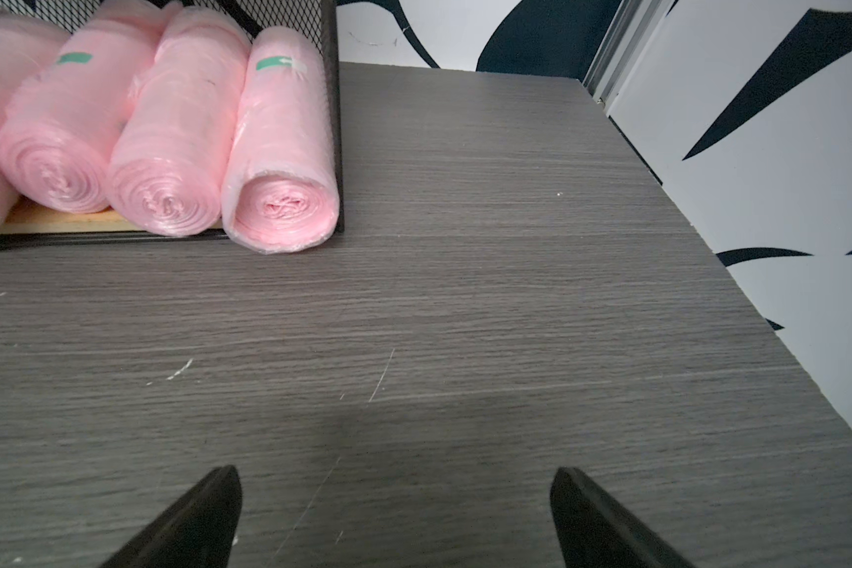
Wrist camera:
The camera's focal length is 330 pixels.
> how far from the pale pink roll at pixel (9, 47) are the gripper tips right now
Reply in plain English.
Distance from the fingertips to the pale pink roll at pixel (9, 47): 11.2 in.
